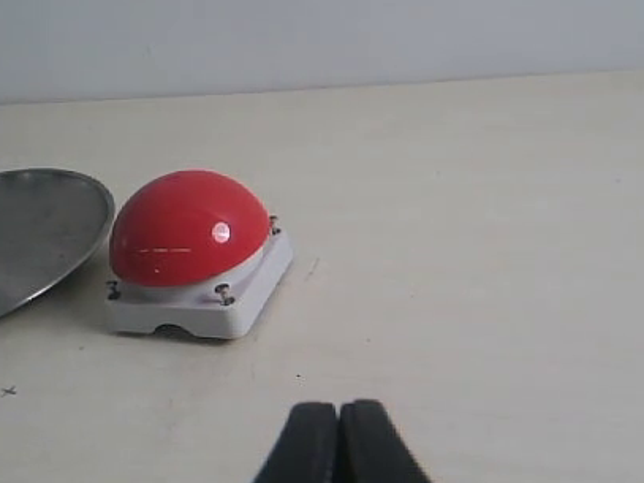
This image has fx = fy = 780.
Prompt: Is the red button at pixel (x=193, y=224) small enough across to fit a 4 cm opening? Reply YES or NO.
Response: NO

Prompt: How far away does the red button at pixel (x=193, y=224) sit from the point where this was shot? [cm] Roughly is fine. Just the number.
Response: 40

